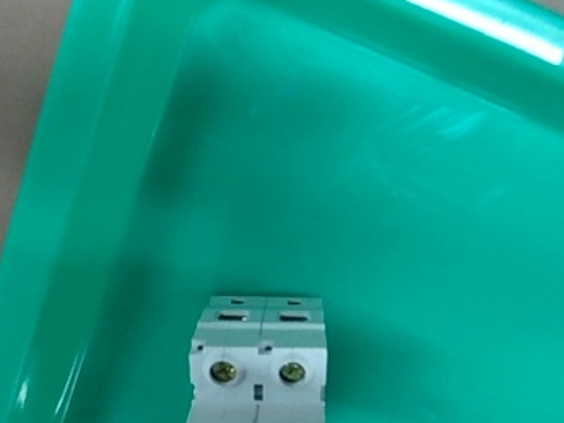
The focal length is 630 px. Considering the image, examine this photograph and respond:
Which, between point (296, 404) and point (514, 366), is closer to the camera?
point (296, 404)

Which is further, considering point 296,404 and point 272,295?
point 272,295

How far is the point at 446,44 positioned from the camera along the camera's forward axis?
0.165 m

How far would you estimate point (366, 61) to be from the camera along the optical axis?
0.182 meters

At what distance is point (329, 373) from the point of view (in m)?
0.204

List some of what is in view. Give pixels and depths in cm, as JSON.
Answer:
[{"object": "green tray", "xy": [520, 308], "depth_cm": 19.6}]

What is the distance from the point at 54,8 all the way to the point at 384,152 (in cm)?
10.2

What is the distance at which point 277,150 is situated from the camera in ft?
0.618

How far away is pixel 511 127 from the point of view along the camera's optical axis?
184mm

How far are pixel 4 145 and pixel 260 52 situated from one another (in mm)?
82

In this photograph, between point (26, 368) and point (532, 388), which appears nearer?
point (26, 368)

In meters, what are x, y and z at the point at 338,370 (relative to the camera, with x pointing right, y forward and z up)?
(0.019, 0.204, -0.052)

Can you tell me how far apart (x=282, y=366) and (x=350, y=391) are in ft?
0.178

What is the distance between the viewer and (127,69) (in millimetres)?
165

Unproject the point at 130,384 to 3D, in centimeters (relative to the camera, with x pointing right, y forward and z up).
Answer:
(-5.0, 20.8, -5.7)

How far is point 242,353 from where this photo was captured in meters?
0.160

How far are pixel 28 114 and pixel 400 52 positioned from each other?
11.0cm

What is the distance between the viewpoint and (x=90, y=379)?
0.208 m
